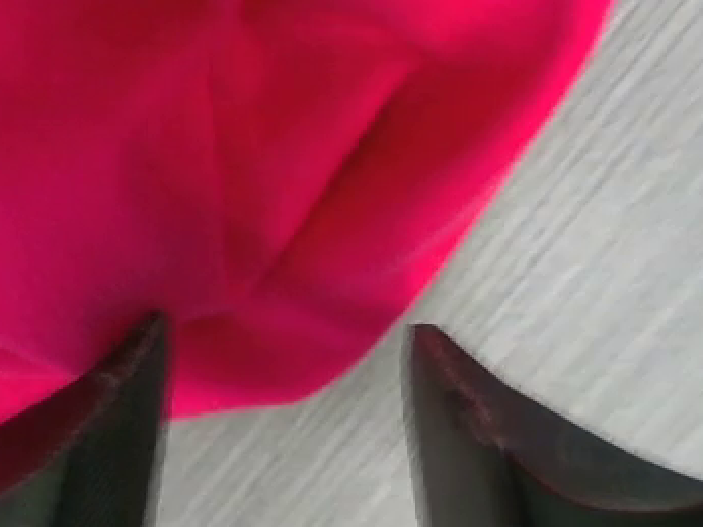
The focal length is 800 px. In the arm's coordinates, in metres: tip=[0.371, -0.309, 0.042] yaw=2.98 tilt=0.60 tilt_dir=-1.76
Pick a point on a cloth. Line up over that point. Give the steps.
Cloth: at (59, 43)
Where the gripper would land: (293, 323)
Error right in the picture ≈ -0.036 m
Error up in the picture ≈ 0.054 m
Picture right, in the arm's axes = (cos(yaw), sin(yaw)) = (cos(2.98), sin(2.98)) = (-0.987, 0.161)
Picture up, in the arm's axes = (-sin(yaw), cos(yaw)) = (-0.161, -0.987)
Move = error right × picture right + error up × picture up = -0.036 × (-0.987, 0.161) + 0.054 × (-0.161, -0.987) = (0.027, -0.059) m
New position = tip + move = (0.371, -0.309) + (0.027, -0.059) = (0.398, -0.368) m
Distance to move = √(0.027² + (-0.059)²) = 0.065 m
Lined up already (within 0.02 m)? 0.065 ≥ 0.02, so no
